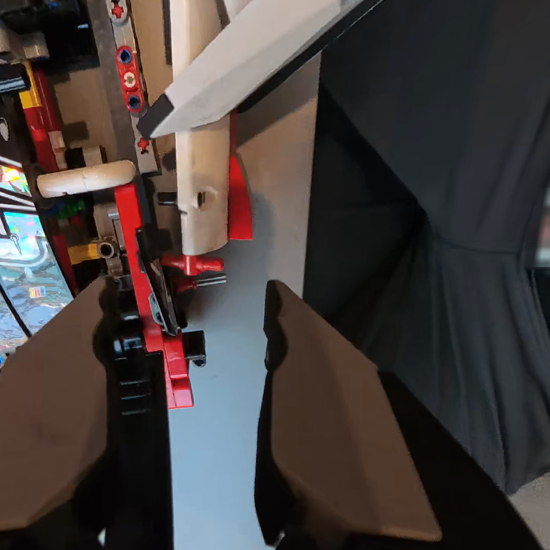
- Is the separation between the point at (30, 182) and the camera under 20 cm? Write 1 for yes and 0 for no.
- 1
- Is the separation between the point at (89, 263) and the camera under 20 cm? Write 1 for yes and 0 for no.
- 1
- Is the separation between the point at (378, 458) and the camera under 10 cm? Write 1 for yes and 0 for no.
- 1
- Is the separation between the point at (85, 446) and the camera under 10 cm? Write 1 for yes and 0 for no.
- 1
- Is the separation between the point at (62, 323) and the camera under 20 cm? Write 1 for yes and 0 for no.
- 1
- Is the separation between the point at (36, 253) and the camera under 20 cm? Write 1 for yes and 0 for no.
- 1
